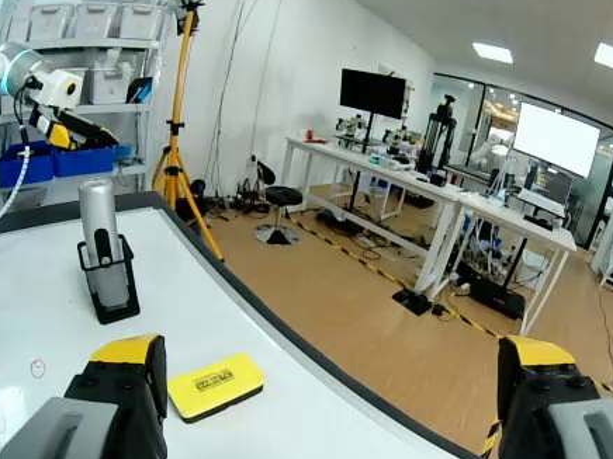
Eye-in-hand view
**Say whether the eraser at (214, 385) is located less than 0.2 m from the camera that shot this. Answer yes or no.**
no

**Say whether the point at (512, 320) is located less than 4 m from the camera that shot this. Answer yes or no.**
yes

**Say whether the point at (311, 54) is located less than 2 m from the camera that shot this. Answer yes or no.**
no

**Say whether the point at (414, 20) is located less than 1.7 m from the camera that shot this. Answer yes or no.**
no

**Say whether the point at (155, 417) is located less than 0.1 m from the camera that shot this. Answer yes or no.**
yes

**Say whether the point at (257, 244) is located less than 1.2 m from the camera that shot this. Answer yes or no.**
no

**Is the point at (485, 104) or is the point at (293, 243) the farther one from the camera?**
point at (485, 104)

